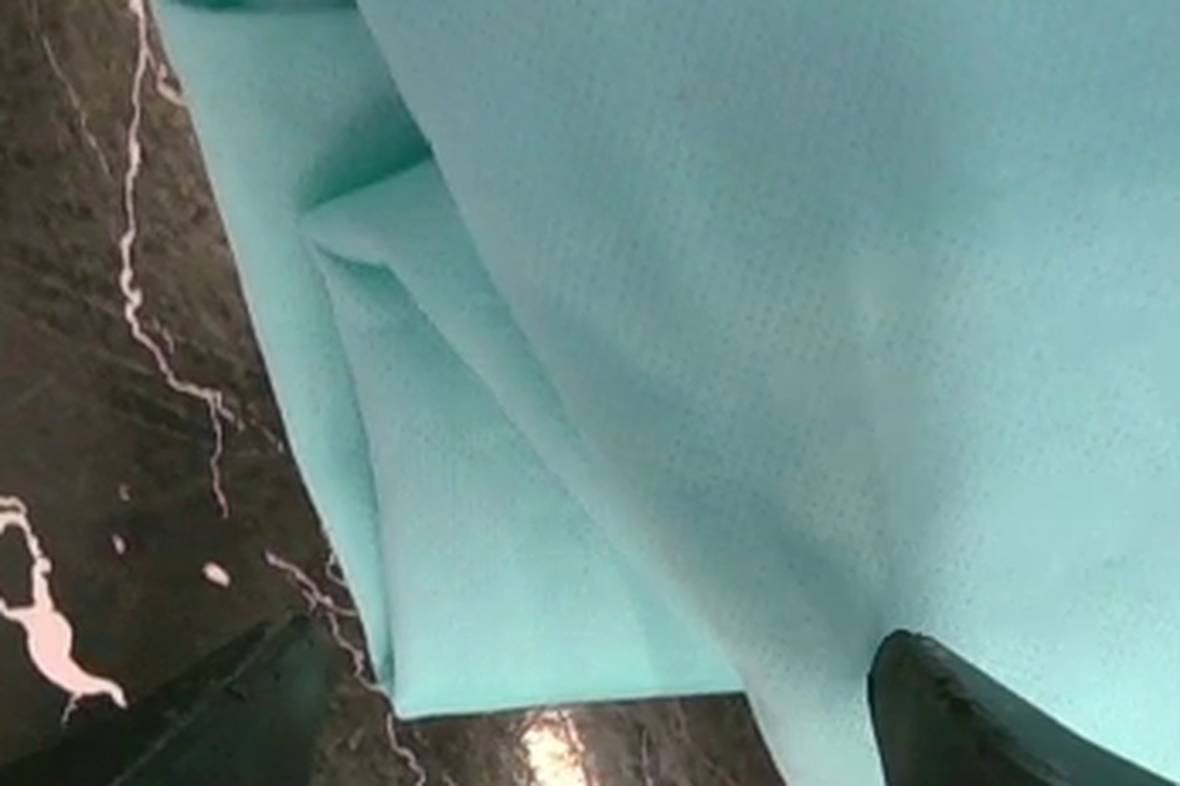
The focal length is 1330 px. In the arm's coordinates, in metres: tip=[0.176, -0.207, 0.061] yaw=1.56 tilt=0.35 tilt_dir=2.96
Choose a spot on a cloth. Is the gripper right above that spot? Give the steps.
Cloth: at (1028, 165)
Spot straight below the gripper: (584, 502)
Error right in the picture ≈ 0.042 m
Error up in the picture ≈ 0.054 m
Picture right, in the arm's axes = (cos(yaw), sin(yaw)) = (cos(1.56), sin(1.56)) = (0.011, 1.000)
Picture up, in the arm's axes = (-sin(yaw), cos(yaw)) = (-1.000, 0.011)
Move = error right · picture right + error up · picture up = 0.042 · (0.011, 1.000) + 0.054 · (-1.000, 0.011) = (-0.054, 0.043) m
Goal = tip + move = (0.176, -0.207) + (-0.054, 0.043) = (0.122, -0.164) m
Length of the move = √((-0.054)² + 0.043²) = 0.069 m
Lined up (within 0.02 m)? 0.069 ≥ 0.02, so no
